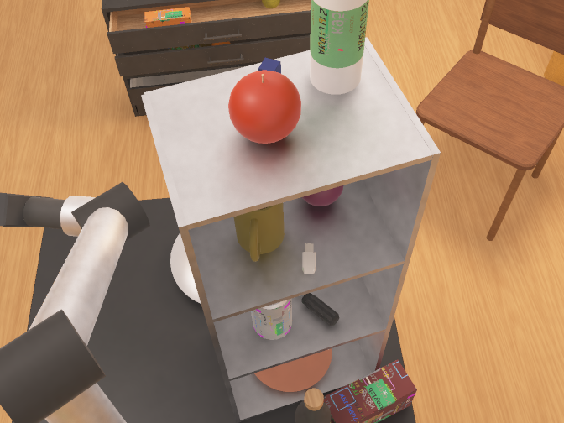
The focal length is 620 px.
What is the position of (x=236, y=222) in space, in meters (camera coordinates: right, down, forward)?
(-0.061, 0.015, 0.822)

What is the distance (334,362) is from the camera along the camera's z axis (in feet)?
4.024

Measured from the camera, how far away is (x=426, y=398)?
2.072 meters

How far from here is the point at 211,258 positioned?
0.854m

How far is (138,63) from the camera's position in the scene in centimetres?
242.7

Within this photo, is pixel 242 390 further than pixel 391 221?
Yes

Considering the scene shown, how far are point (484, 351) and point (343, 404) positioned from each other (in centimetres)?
122.4

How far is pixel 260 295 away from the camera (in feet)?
2.690

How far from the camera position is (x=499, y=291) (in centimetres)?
228.9

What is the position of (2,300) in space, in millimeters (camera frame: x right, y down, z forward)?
(-1062, 339, 2313)

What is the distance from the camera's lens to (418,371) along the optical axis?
2.124 meters

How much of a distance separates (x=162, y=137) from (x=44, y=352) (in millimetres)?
258

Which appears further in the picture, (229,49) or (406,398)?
(229,49)

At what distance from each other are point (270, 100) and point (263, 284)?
0.965ft

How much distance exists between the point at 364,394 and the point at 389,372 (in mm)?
61

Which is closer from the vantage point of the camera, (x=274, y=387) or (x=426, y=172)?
(x=426, y=172)

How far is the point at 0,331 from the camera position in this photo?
7.349ft
